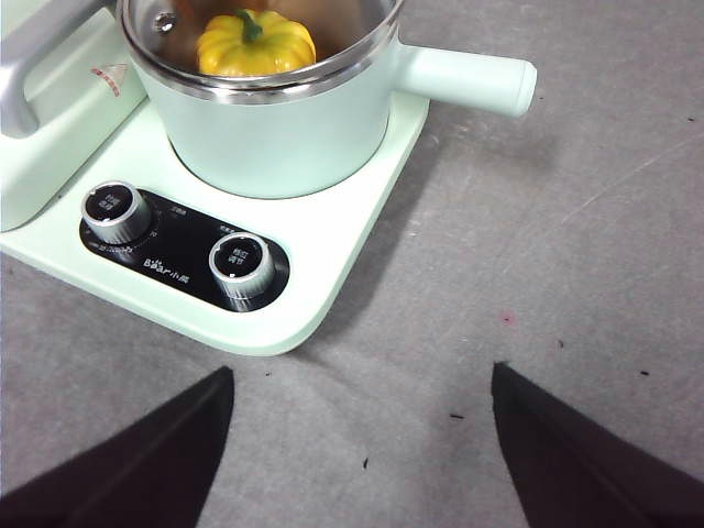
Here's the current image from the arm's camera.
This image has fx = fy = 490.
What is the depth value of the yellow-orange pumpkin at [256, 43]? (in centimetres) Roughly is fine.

approx. 31 centimetres

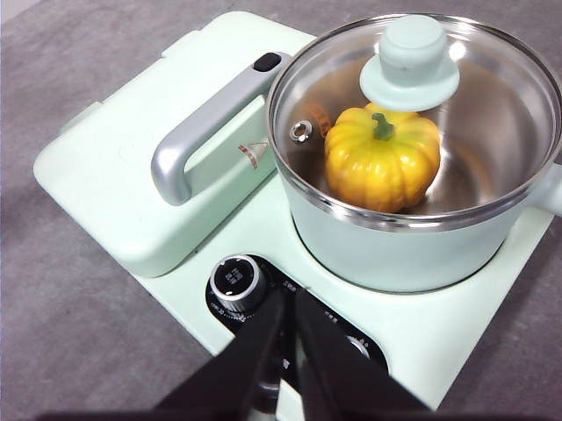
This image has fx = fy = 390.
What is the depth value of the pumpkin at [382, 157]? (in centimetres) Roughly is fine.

approx. 25 centimetres

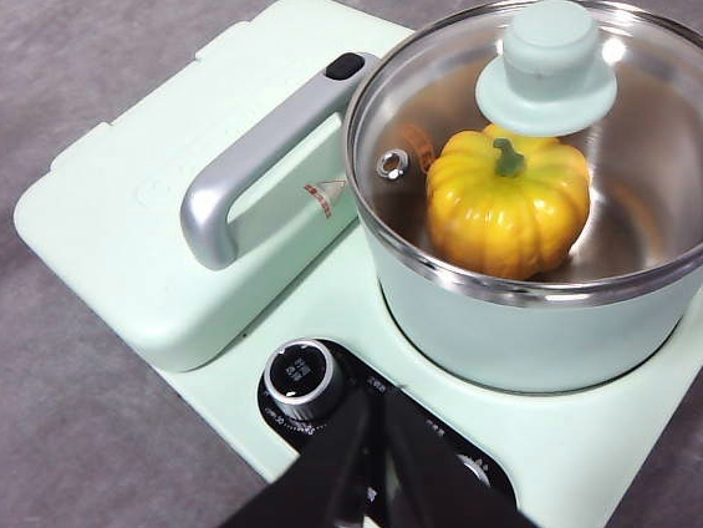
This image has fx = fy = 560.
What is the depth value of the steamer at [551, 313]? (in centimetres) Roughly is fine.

approx. 19 centimetres

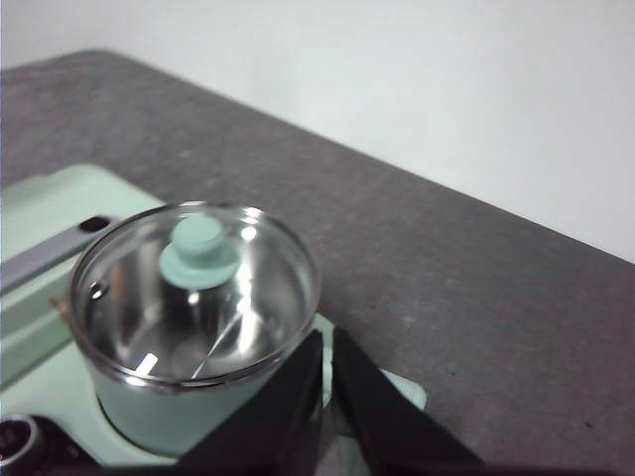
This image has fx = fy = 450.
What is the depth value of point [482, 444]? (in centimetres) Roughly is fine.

approx. 39 centimetres

